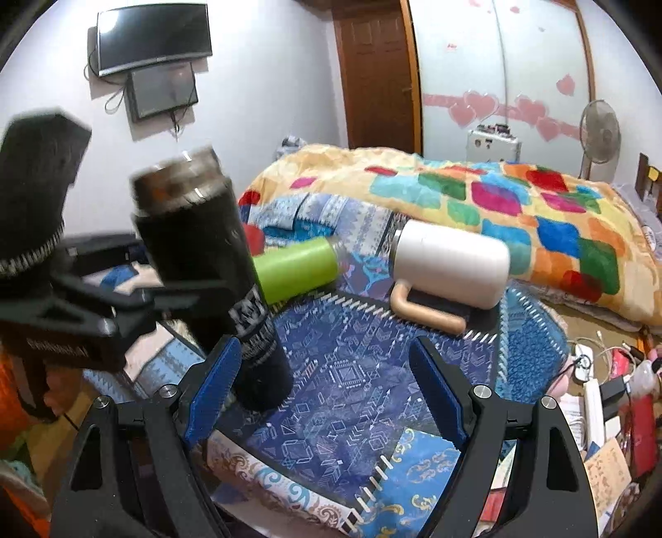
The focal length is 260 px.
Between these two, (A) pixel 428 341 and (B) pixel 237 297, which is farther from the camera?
(B) pixel 237 297

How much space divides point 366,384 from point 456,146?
6.784 feet

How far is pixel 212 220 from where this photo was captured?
4.53 inches

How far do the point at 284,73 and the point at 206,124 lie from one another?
95.5 centimetres

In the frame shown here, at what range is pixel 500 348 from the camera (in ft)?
0.714

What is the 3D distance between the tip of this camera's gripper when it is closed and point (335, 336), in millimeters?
145

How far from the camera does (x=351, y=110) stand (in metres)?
2.422

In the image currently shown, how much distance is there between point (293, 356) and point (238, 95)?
5.874ft

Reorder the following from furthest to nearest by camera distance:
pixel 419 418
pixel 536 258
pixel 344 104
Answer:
pixel 344 104
pixel 536 258
pixel 419 418

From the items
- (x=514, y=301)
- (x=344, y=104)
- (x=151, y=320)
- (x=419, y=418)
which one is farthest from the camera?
(x=344, y=104)

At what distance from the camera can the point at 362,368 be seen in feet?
0.768

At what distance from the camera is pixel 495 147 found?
3.950 ft

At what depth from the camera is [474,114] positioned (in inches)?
55.21

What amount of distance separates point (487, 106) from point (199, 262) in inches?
84.70

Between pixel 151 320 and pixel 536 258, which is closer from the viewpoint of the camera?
pixel 151 320

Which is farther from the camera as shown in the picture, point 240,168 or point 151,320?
point 240,168

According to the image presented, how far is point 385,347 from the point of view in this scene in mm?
252

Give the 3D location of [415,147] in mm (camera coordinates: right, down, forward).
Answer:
(749, -1031, 1809)

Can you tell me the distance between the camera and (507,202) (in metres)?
0.569

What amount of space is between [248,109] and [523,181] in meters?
1.705

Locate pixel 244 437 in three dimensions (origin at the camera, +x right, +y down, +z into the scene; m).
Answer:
(-0.068, 0.140, 0.180)

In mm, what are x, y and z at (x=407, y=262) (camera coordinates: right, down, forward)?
(94, -14, 275)

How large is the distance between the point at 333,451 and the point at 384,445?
0.136 feet

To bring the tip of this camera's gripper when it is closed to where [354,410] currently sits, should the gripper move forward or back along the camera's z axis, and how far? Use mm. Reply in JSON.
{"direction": "forward", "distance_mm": 70}

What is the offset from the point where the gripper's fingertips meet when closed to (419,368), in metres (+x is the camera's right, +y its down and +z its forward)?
(0.040, 0.004, -0.031)

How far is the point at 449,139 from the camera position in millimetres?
1639

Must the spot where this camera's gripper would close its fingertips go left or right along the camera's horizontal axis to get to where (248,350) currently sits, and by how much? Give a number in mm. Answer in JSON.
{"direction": "left", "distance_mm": 51}
